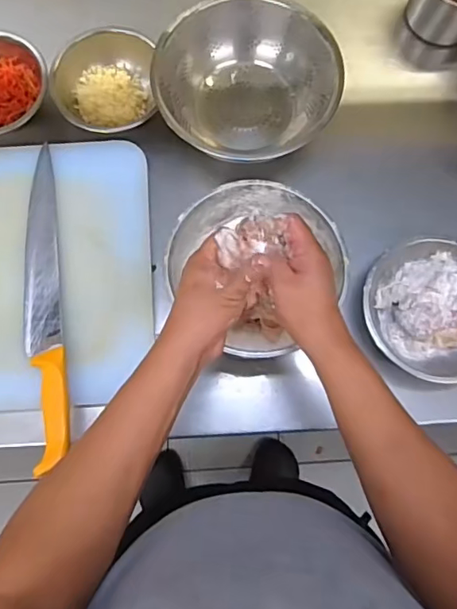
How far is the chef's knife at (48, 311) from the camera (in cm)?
64.4
